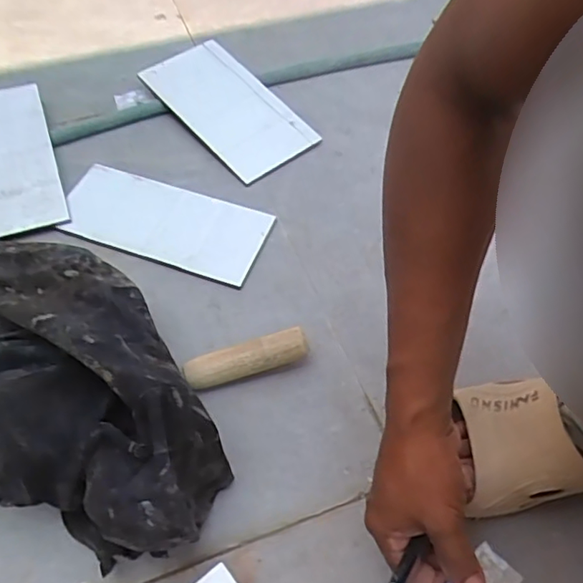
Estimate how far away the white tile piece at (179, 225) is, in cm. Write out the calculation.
Edge pixels: (68, 194), (259, 252)
Physical size: about 24.0 cm
Size in the image = sqrt((259 - 68)^2 + (252 - 194)^2) = 200 px
Focal length: about 560 px
Depth = focal length * physical size / size in the image = 560 * 24.0 / 200 = 67.2 cm
